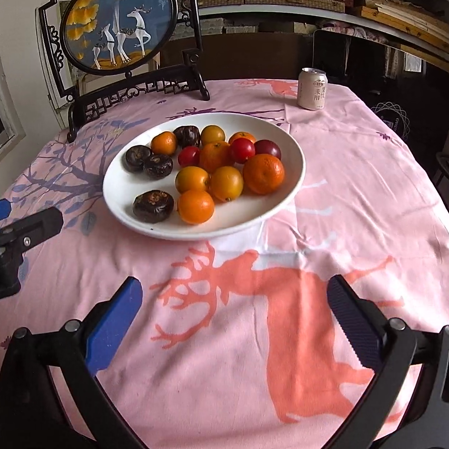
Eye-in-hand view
Please work out how wide the orange fruit @ (264, 173) is. Round it. Answer: My estimate is 5 centimeters.
The small red fruit @ (242, 148): how wide? Round it. Answer: It's about 3 centimeters across.
What distance is there between the orange fruit @ (264, 173) and the small red fruit @ (242, 148)? Round it. Answer: I'd say 4 centimeters.
